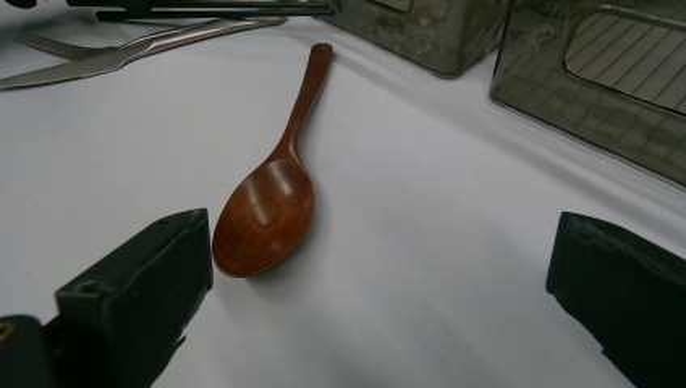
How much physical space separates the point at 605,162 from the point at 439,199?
0.08 m

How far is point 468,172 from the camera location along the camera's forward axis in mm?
171

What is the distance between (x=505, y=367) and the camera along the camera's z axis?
0.384 ft

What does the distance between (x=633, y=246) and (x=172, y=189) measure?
0.19m

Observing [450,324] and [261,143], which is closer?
[450,324]

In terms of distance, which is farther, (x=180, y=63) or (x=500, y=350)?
(x=180, y=63)

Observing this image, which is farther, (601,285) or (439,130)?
(439,130)

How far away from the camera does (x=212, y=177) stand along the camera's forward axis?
18.6 cm

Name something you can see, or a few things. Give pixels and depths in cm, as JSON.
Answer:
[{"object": "bin walls", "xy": [599, 80], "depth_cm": 16.1}, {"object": "brown wooden spoon", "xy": [266, 207], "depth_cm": 15.7}]

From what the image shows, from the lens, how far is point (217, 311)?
14.0cm

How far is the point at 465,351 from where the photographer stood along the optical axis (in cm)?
12.2

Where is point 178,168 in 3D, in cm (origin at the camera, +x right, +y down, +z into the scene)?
(-8.9, -1.4, 19.2)

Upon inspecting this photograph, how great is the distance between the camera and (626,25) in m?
0.14

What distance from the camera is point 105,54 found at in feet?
0.90

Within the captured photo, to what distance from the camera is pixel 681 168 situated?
0.490 ft

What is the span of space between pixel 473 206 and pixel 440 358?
68 millimetres

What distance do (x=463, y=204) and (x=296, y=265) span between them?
0.08m

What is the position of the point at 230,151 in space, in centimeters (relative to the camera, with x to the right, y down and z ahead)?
(-6.2, -2.5, 19.7)
